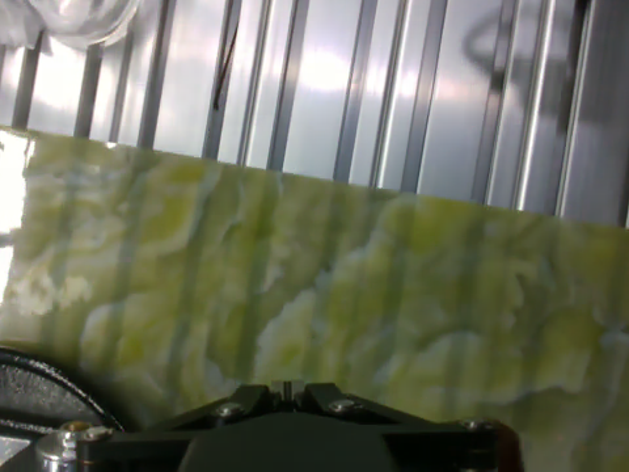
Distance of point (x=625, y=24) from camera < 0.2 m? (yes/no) No.
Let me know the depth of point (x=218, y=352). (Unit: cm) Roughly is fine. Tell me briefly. The range from the camera to point (x=218, y=352) is 35 cm.
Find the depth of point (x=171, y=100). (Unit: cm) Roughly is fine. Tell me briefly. The camera is separated from point (x=171, y=100) by 36 cm.
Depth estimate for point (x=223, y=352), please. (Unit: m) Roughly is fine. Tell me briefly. In camera coordinates, point (x=223, y=352) has a depth of 0.35 m.
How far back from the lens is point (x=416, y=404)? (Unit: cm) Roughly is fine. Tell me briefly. The depth of point (x=416, y=404) is 34 cm.
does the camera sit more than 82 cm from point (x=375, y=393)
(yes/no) No.
